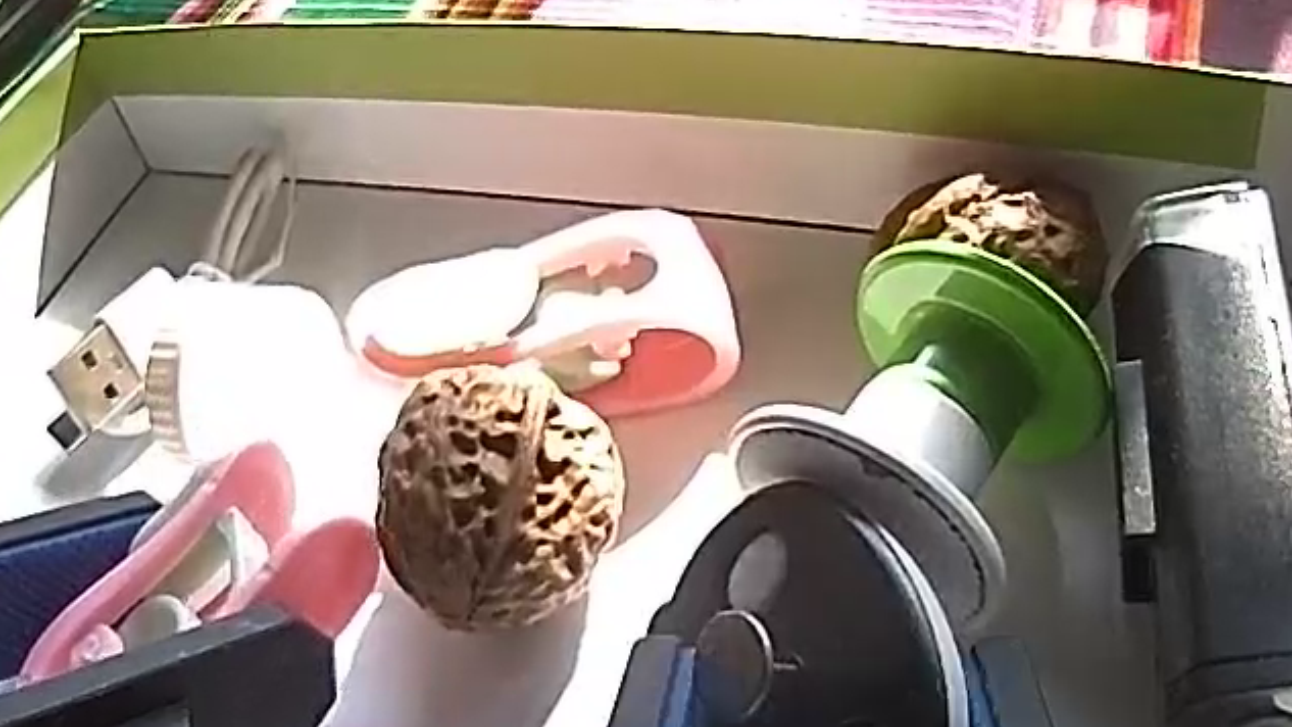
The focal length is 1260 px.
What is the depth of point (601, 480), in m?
0.143
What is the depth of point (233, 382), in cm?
15.3
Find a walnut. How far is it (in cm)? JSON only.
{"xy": [494, 495], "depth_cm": 13.5}
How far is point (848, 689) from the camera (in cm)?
11.2
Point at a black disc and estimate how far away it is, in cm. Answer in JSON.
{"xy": [823, 725], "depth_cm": 11.2}
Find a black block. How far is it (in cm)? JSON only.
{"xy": [1231, 464], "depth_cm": 12.2}
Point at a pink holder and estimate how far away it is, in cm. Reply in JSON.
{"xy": [556, 309], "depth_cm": 15.6}
